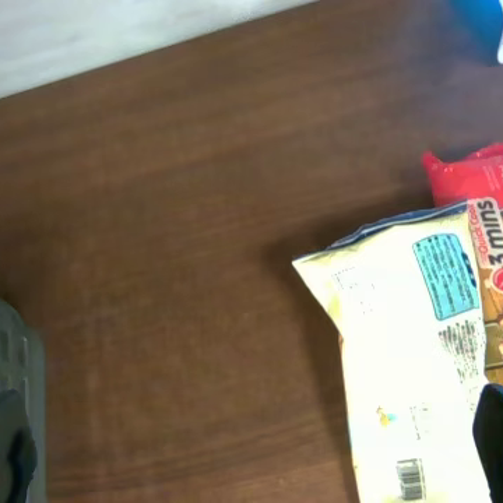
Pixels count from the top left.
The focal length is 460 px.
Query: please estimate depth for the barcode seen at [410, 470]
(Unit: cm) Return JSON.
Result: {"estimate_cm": 30.4}
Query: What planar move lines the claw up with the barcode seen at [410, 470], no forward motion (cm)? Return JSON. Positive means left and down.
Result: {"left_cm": -10.6, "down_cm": 19.3}
